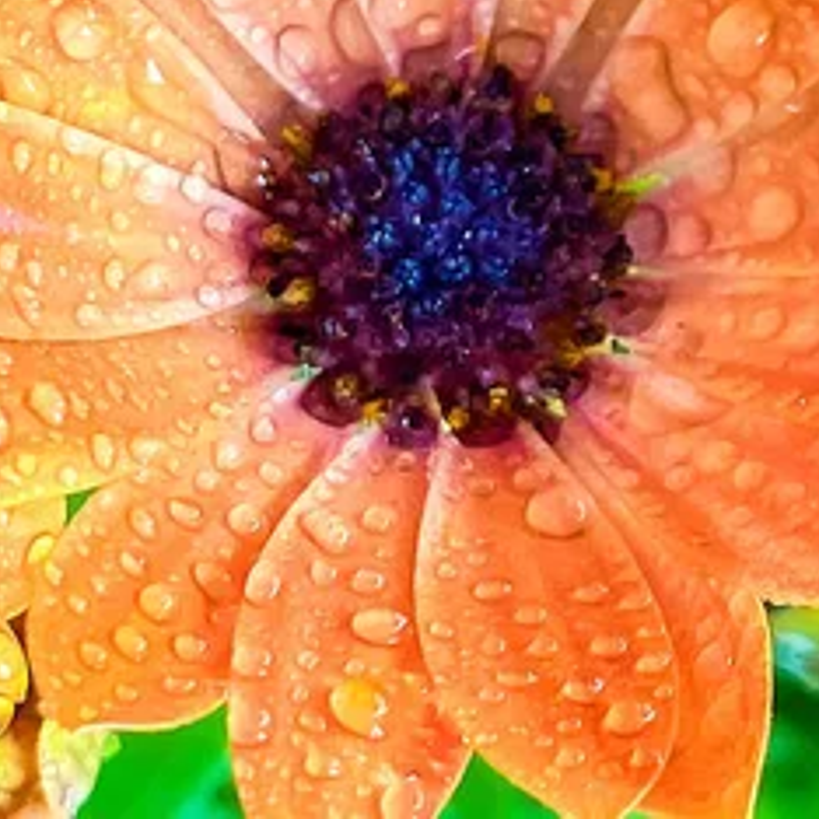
- i need the depth for the flower center florets located at (442, 257)
A rough figure will do.
- 15 cm
- For a 2.9 cm opening, is the flower center florets located at (442, 257) narrow enough? (Y/N)
- Y
